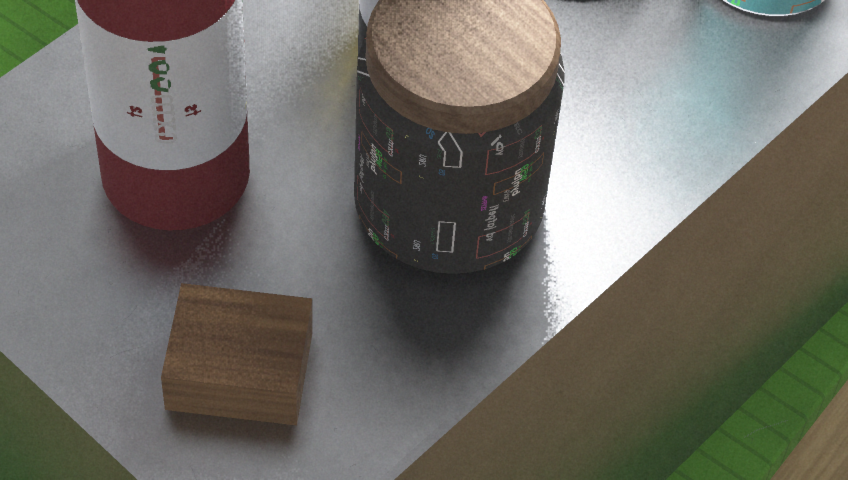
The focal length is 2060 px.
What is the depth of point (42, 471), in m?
0.844
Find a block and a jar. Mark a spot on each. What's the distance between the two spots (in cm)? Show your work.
Block: at (237, 354), depth ≈ 75.8 cm
Jar: at (456, 128), depth ≈ 73.4 cm
Gap across the image ≈ 11.4 cm
Depth gap = 75.8 − 73.4 = 2.4 cm
Distance = √(gap across the image² + depth gap²) = √(11.4² + 2.4²) = 11.6 cm
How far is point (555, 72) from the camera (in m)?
0.744
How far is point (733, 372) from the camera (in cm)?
105.5
